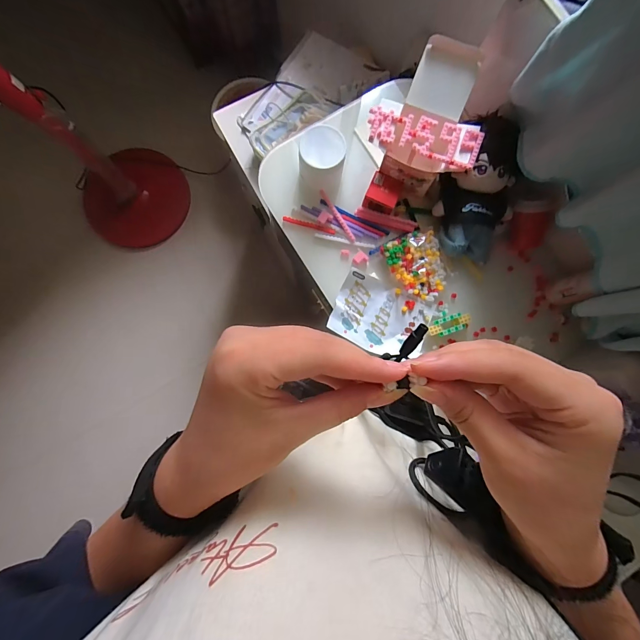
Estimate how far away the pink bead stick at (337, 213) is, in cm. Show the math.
Opposite edges: (320, 191), (354, 242)
Physical size ~ 10.9 cm
Size in the image = sqrt((354 - 320)**2 + (242 - 191)**2) = 61 px
Focal length ~ 330 px
Distance = focal length * physical size / size in the image = 330 * 10.9 / 61 = 59.0 cm
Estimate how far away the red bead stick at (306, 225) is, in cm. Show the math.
Opposite edges: (282, 217), (335, 232)
Physical size ~ 9.8 cm
Size in the image = sqrt((335 - 282)**2 + (232 - 217)**2) = 55 px
Distance = focal length * physical size / size in the image = 330 * 9.8 / 55 = 58.8 cm
